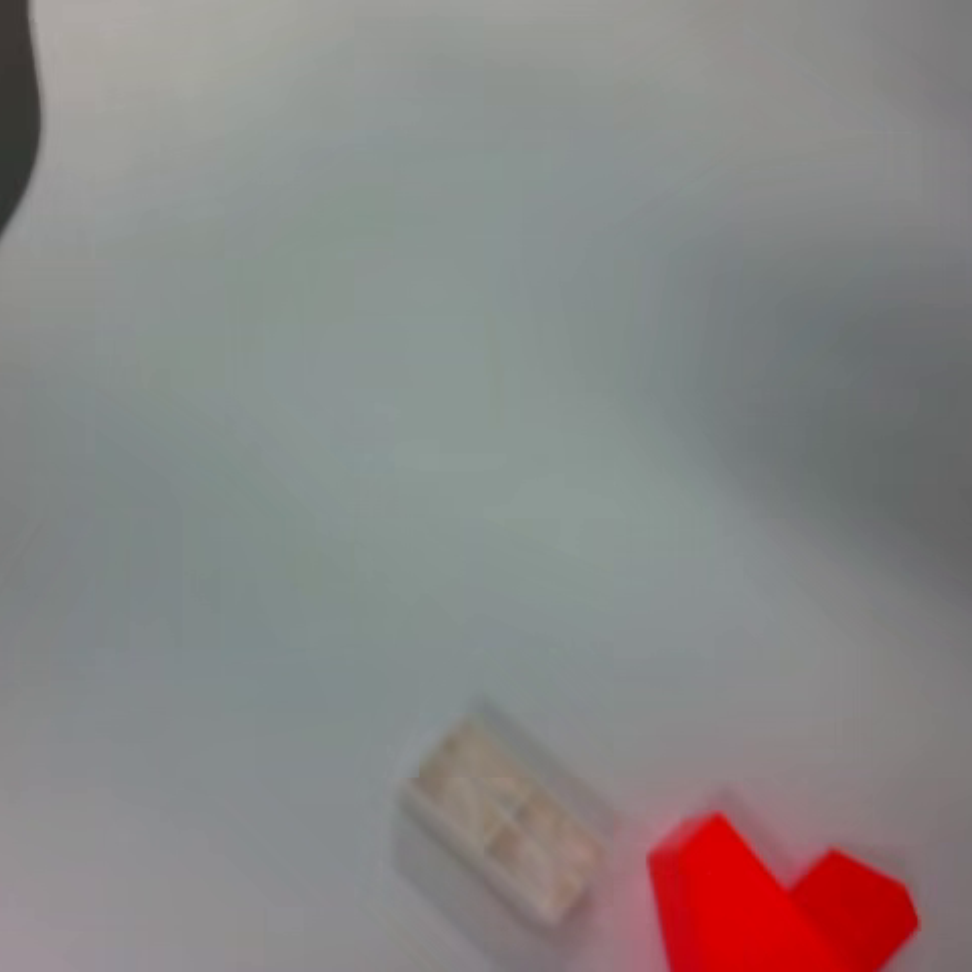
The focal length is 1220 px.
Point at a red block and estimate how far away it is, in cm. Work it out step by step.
Location: (730, 920)
Edge pixels: (655, 893), (906, 893)
Size in pixels = 906 − 655 = 251 px
Physical size ≈ 4.0 cm
Depth = focal length × physical size ÷ size in pixels = 1220 × 4.0 ÷ 251 = 19.4 cm
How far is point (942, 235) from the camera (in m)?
0.26
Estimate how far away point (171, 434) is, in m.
0.22
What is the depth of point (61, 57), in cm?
24.7
